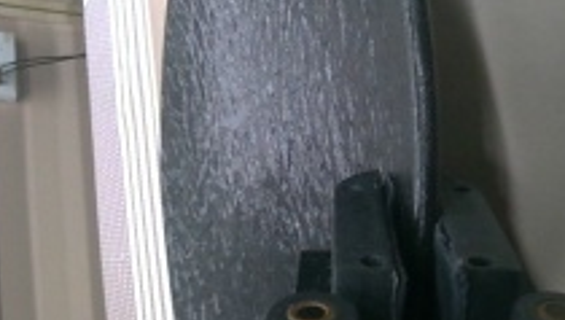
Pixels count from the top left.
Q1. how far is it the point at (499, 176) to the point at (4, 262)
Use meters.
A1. Approx. 1.466 meters

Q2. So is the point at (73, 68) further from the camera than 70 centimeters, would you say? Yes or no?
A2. Yes

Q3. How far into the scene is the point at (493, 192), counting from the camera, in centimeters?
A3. Approx. 12.3 centimeters

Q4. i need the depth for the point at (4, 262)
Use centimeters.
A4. Approx. 139.8 centimeters

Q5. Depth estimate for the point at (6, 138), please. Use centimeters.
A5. Approx. 147.6 centimeters

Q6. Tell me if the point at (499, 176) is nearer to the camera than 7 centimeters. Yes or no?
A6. No

